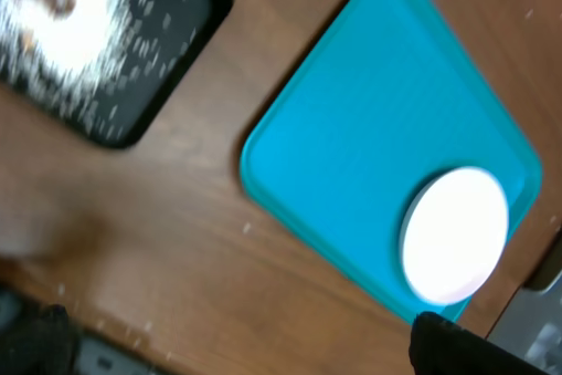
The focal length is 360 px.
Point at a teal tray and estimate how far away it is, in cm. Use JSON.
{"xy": [388, 115], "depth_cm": 42.9}
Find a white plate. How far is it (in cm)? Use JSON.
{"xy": [456, 220], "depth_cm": 48.8}
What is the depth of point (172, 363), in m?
0.387
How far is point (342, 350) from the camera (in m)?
0.467
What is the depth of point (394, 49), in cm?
41.7
